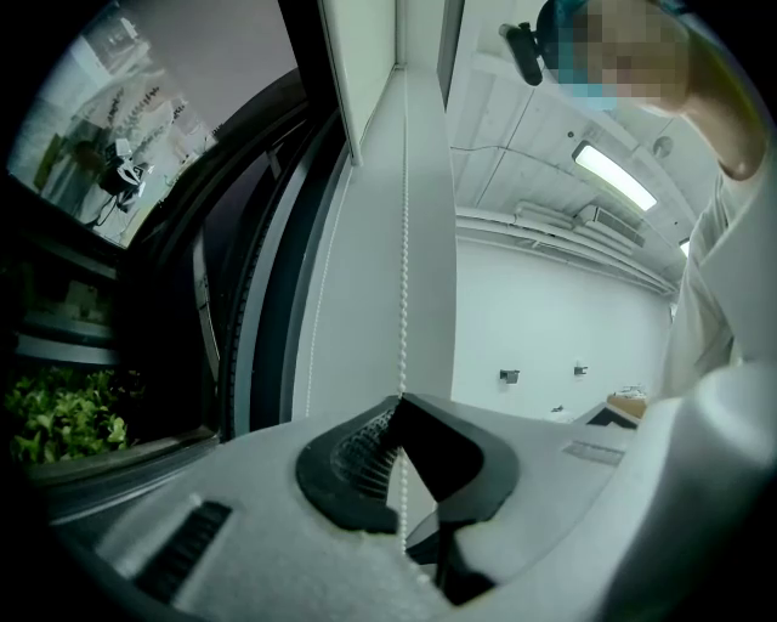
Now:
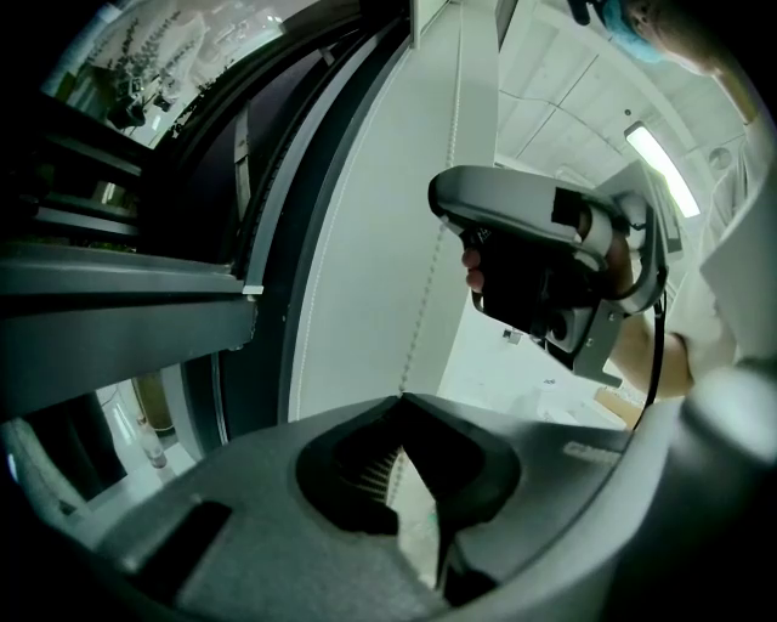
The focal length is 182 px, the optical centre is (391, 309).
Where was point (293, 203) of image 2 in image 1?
[261, 365]
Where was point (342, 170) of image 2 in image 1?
[304, 315]
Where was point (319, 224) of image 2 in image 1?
[291, 379]
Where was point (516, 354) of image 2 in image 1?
[517, 392]
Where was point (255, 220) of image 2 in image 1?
[229, 393]
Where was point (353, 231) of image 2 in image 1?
[326, 382]
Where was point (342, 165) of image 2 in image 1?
[303, 311]
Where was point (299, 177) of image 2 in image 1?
[262, 336]
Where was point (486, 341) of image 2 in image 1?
[484, 388]
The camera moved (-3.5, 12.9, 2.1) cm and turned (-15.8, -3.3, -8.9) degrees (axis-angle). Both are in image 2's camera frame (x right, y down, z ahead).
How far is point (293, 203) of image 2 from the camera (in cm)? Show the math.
Match in image 1: (261, 365)
Lens distortion: too large to triangulate
Estimated depth ~ 20.7 cm
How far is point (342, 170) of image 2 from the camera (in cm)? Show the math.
Match in image 1: (304, 315)
Lens distortion: too large to triangulate
Estimated depth ~ 23.2 cm
